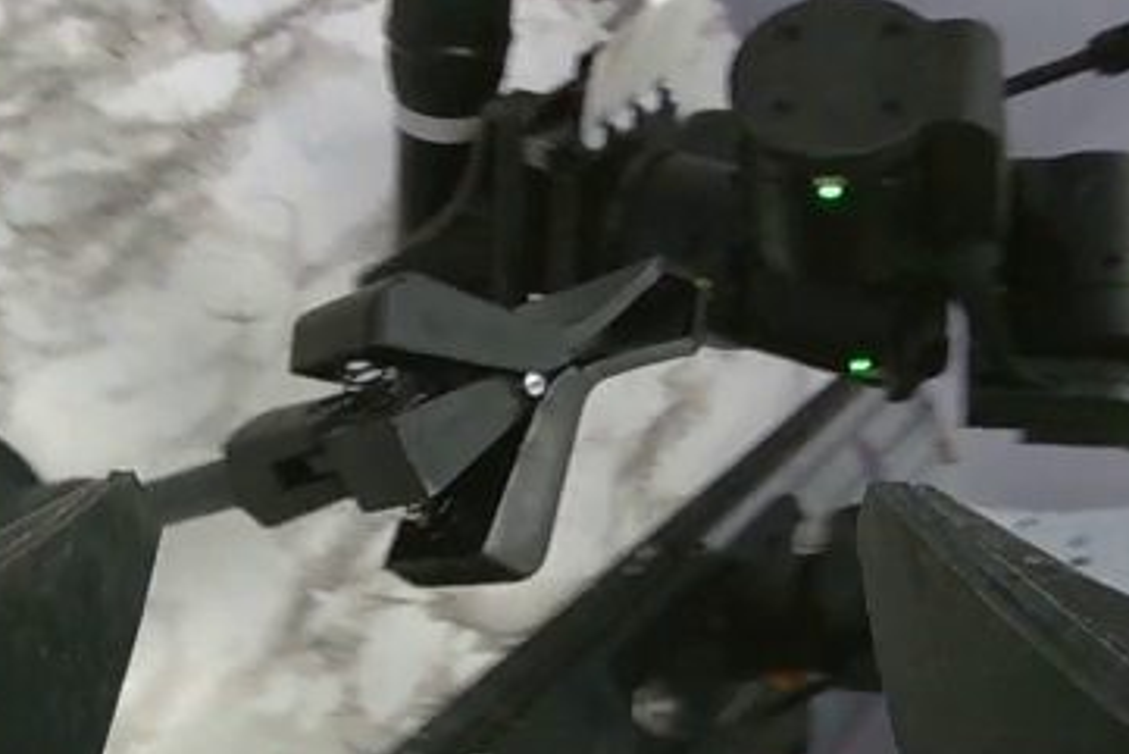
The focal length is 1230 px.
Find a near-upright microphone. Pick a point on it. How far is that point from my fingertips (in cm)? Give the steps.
Where the fingertips would meet: pixel (512, 510), depth ~ 14.9 cm
Near-upright microphone: pixel (448, 26), depth ~ 40.7 cm
Forward = object depth - fingertip depth = 40.7 - 14.9 = 25.8 cm
Right of the fingertips ~ -3.2 cm
Down from the fingertips ~ -12.8 cm
Straight-line distance = sqrt(forward**2 + right**2 + down**2) = sqrt(25.8**2 + (-3.2)**2 + (-12.8)**2) = 29.0 cm
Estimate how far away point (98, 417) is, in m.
0.46
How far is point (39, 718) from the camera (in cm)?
11.5
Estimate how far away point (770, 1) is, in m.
0.87
